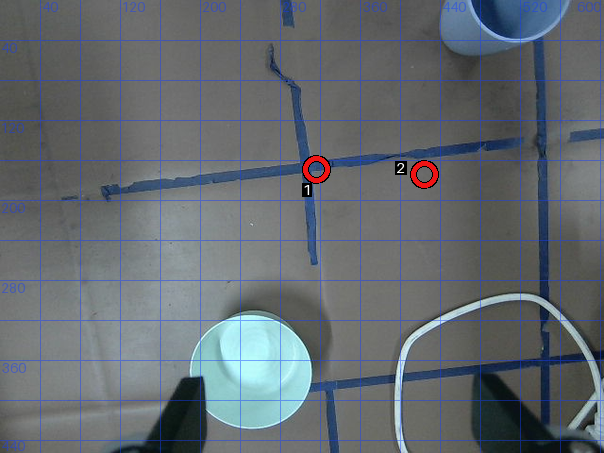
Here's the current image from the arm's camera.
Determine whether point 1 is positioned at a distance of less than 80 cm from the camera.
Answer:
Yes.
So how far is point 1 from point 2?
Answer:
About 10.9 cm.
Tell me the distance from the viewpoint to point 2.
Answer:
About 44.1 cm.
